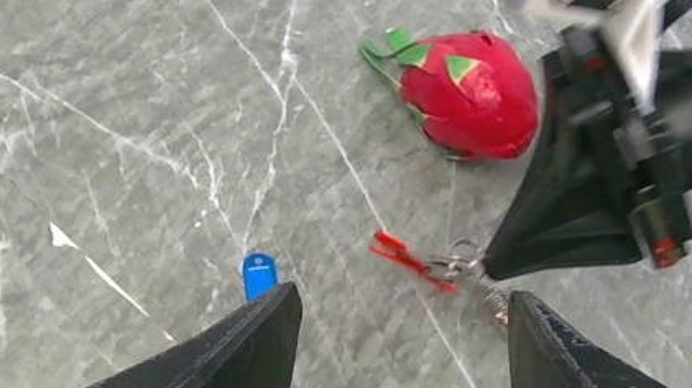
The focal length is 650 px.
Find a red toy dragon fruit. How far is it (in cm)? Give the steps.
Position in the image: (467, 92)
Edges: (427, 37), (519, 155)
Size in the image = sqrt((519 - 427)**2 + (155 - 37)**2) = 150 px
True size ~ 11.5 cm
Distance from the camera = focal length * true size / size in the image = 650 * 11.5 / 150 = 49.8 cm
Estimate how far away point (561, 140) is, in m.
0.271
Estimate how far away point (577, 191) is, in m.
0.287
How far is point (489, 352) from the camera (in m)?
0.463
